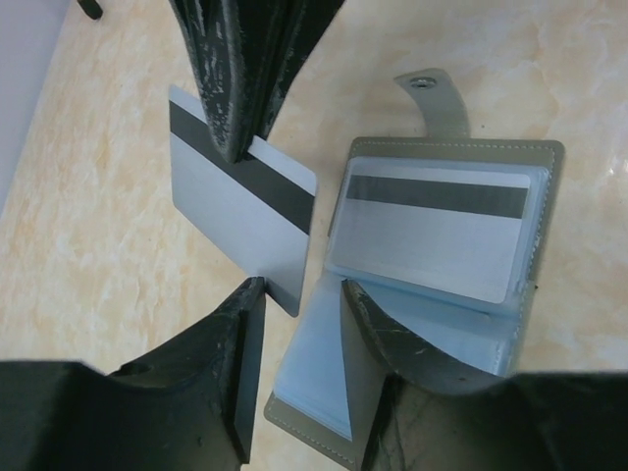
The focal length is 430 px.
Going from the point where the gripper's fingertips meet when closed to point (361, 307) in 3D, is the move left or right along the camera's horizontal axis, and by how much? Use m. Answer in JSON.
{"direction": "right", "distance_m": 0.017}

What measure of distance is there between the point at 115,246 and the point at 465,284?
0.315 m

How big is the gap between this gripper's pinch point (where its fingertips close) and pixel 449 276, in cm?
7.2

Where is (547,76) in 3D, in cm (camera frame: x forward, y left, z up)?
(18.7, -10.2, 7.0)

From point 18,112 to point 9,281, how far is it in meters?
0.239

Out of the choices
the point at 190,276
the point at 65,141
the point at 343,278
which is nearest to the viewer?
the point at 343,278

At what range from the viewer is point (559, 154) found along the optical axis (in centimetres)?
17.4

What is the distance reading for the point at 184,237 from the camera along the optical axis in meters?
0.318

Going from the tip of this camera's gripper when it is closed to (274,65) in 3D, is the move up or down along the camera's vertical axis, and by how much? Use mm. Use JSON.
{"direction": "up", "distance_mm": 66}

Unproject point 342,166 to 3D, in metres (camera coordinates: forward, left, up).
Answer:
(0.243, -0.016, 0.040)

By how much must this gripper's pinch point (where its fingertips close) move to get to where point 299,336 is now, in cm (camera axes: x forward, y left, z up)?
(6.2, 0.2, -3.1)

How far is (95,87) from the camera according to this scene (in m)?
0.472

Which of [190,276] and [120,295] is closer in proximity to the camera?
[190,276]

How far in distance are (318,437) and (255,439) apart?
5.19 inches

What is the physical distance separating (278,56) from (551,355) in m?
0.149

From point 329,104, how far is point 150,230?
0.186m

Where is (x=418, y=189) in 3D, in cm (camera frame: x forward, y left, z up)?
(20.0, -4.9, 2.1)

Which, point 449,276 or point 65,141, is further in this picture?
point 65,141

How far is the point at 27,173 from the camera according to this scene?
0.551 meters

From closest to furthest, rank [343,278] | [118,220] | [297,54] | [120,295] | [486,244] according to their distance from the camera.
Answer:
1. [297,54]
2. [486,244]
3. [343,278]
4. [120,295]
5. [118,220]

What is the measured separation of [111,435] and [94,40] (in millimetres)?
591

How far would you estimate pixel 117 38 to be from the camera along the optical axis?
46.4cm

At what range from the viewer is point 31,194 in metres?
0.526

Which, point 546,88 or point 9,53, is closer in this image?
point 546,88

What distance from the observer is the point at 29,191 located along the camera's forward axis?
1.751 ft

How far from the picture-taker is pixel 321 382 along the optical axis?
7.60 inches

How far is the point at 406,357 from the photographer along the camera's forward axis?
0.082m
